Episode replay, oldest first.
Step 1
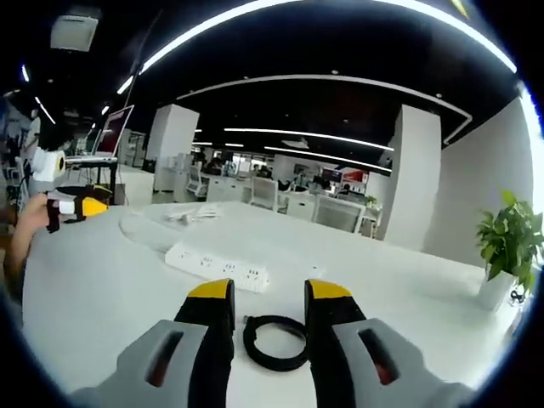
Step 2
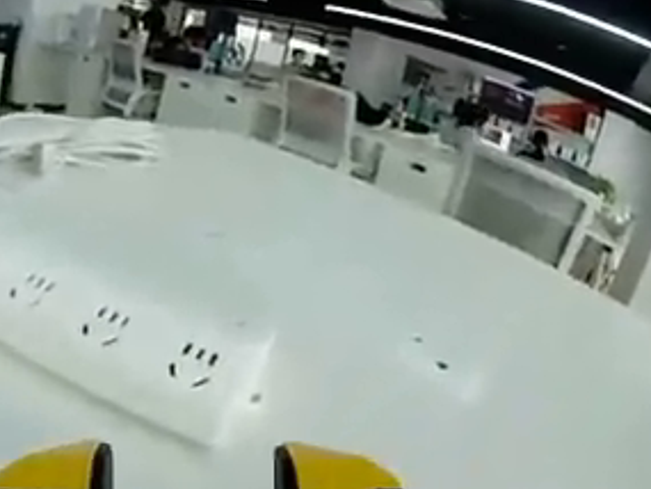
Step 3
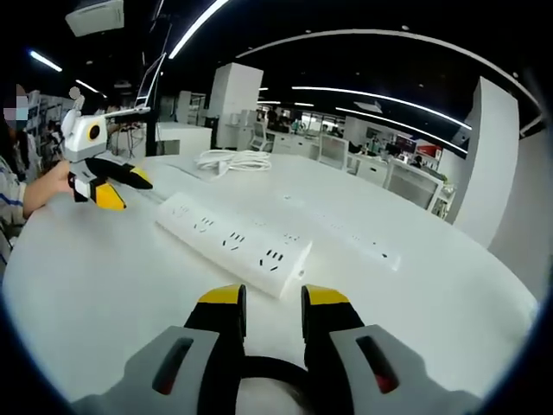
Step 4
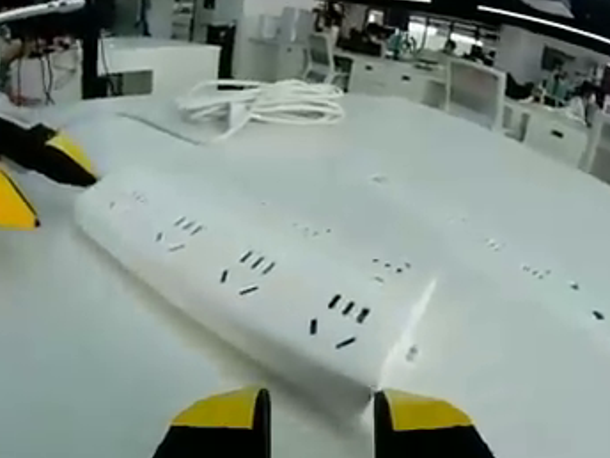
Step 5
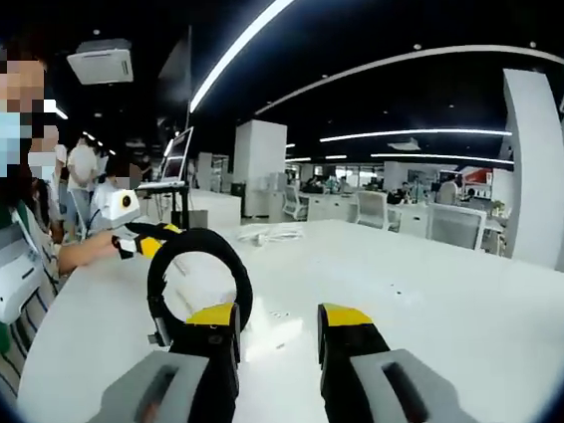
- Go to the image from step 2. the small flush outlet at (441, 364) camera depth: 1.1 ft.
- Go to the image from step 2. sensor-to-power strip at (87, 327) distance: 0.7 ft.
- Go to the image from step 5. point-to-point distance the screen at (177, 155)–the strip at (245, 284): 2.9 ft.
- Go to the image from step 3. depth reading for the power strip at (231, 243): 0.6 ft.
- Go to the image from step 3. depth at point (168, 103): 13.9 ft.
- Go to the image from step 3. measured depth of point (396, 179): 3.8 ft.
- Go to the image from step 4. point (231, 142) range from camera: 1.3 ft.
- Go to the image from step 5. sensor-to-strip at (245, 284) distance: 0.6 ft.
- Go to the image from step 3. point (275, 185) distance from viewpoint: 1.5 ft.
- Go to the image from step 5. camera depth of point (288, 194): 13.1 ft.
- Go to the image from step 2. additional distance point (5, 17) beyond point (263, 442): 11.4 ft.
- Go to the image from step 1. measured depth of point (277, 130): 14.5 ft.
